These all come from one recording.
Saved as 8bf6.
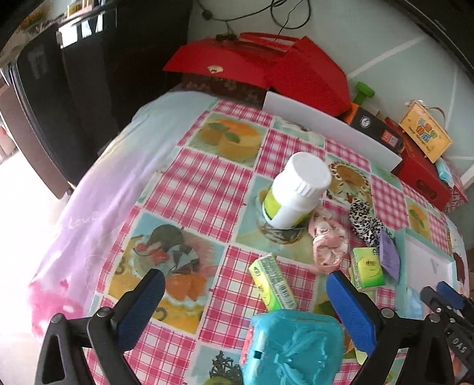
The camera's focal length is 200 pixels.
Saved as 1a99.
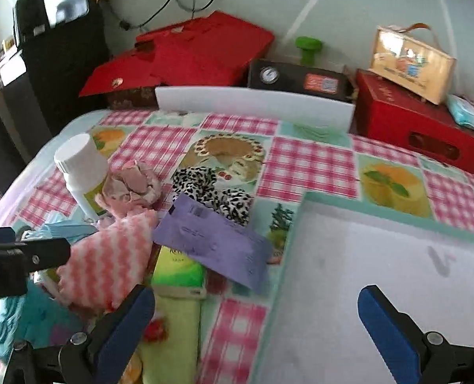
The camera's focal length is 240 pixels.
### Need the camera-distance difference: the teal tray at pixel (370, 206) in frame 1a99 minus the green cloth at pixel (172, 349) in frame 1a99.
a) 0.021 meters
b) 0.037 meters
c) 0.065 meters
c)

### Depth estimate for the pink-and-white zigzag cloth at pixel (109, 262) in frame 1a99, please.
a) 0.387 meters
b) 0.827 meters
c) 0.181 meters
c)

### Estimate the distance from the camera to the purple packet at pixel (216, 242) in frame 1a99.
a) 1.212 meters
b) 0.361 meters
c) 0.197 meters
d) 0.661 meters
c)

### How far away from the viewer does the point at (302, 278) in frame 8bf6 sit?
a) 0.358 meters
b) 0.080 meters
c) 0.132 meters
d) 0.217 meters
d)

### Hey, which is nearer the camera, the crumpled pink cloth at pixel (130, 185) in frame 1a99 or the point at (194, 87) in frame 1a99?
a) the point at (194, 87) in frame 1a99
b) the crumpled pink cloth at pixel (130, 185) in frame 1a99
b)

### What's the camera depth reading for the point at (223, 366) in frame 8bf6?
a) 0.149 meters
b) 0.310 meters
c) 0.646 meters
a)

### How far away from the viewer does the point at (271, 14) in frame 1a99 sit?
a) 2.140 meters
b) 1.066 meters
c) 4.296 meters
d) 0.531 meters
d)

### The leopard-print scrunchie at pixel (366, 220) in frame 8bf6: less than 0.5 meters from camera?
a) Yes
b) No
a)

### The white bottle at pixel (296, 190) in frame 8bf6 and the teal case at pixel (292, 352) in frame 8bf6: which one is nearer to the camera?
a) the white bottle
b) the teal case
b)

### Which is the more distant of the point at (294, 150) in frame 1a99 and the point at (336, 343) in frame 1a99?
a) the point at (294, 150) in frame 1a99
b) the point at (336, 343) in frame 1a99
a)

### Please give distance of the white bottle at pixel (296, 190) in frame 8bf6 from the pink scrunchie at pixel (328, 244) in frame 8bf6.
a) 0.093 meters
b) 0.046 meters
a)

